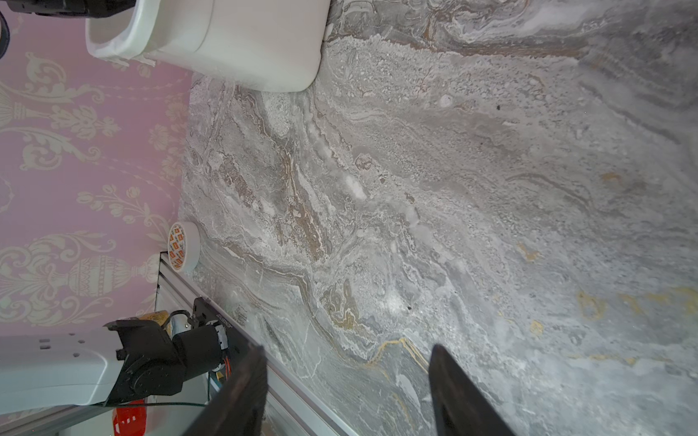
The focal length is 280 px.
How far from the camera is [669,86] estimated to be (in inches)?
6.13

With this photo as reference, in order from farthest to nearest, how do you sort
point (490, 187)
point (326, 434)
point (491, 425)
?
point (326, 434), point (490, 187), point (491, 425)

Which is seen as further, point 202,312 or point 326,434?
point 202,312

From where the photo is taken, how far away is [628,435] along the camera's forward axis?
172mm

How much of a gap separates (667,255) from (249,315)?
0.430 metres

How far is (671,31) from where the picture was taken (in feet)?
0.507

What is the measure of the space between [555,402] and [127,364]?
42.6 cm

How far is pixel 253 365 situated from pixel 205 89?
554 millimetres

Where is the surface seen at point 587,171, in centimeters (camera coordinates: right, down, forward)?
(15.1, -2.8, 17.9)

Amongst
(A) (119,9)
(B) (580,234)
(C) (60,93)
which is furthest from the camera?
(C) (60,93)

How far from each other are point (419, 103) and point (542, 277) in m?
0.160

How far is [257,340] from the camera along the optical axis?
404 millimetres

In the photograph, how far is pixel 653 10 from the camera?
0.158 m

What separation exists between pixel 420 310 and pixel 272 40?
27.6 cm

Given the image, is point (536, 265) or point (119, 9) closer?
point (536, 265)

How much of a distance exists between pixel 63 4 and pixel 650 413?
0.476m

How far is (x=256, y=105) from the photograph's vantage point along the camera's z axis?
1.332 feet

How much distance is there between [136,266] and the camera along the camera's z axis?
0.619 metres

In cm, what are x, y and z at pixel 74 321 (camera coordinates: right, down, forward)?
(-55.2, 19.3, 55.9)

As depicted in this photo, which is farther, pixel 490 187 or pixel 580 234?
pixel 490 187

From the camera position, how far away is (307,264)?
33.9 centimetres

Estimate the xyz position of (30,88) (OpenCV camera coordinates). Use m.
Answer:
(-0.523, -0.198, 0.438)

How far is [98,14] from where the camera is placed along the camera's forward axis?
226mm
